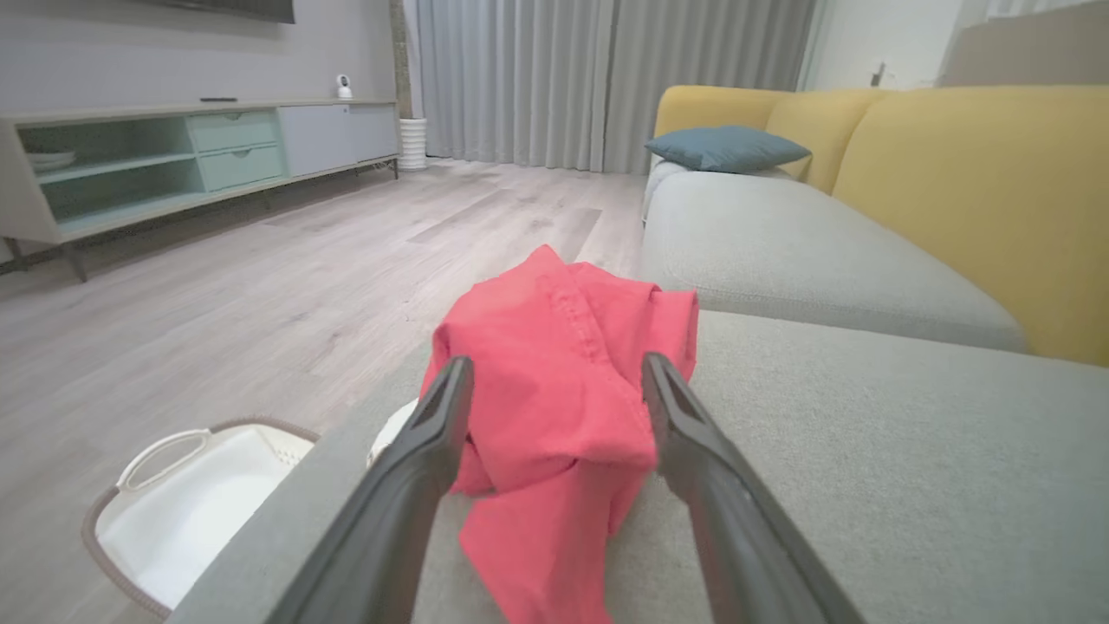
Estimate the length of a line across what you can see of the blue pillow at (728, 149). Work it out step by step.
True size ≈ 60.8 cm
Opposite edges: (649, 149), (807, 149)
Size in pixels = 807 - 649 = 158 px
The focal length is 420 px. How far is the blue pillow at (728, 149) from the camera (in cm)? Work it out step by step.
Depth = focal length * true size / size in pixels = 420 * 60.8 / 158 = 161.6 cm
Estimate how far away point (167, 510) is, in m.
0.520
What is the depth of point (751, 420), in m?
0.304
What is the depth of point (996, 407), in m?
0.323
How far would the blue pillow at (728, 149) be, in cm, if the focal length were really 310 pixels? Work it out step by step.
Depth = focal length * true size / size in pixels = 310 * 60.8 / 158 = 119.3 cm
